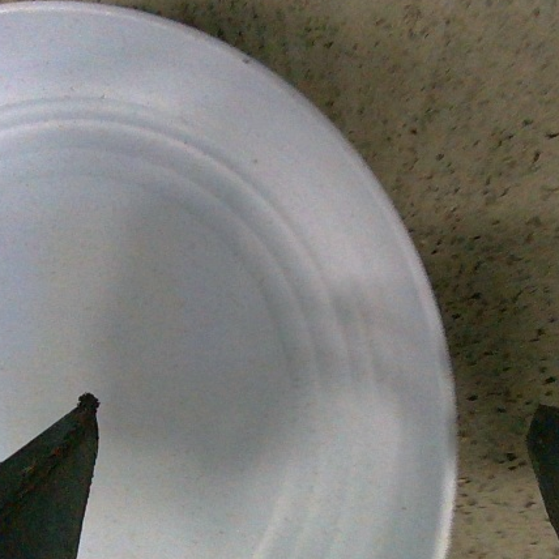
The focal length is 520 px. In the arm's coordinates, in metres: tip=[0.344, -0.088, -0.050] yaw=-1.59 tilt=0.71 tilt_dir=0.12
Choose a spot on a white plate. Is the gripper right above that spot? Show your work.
White plate: pixel (101, 207)
Spot straight below the gripper: (313, 415)
Offset right in the image ≈ -0.060 m
Offset up in the image ≈ 0.056 m
Image right, in the arm's axes = (cos(yaw), sin(yaw)) = (cos(-1.59), sin(-1.59)) = (-0.019, -1.000)
Image up, in the arm's axes = (-sin(yaw), cos(yaw)) = (1.000, -0.019)
Move = offset right × image right + offset up × image up = -0.060 × (-0.019, -1.000) + 0.056 × (1.000, -0.019) = (0.057, 0.059) m
Target = tip + move = (0.344, -0.088) + (0.057, 0.059) = (0.401, -0.029) m
Distance to move = √(0.057² + 0.059²) = 0.082 m
Lined up (within 0.02 m)? 0.082 ≥ 0.02, so no
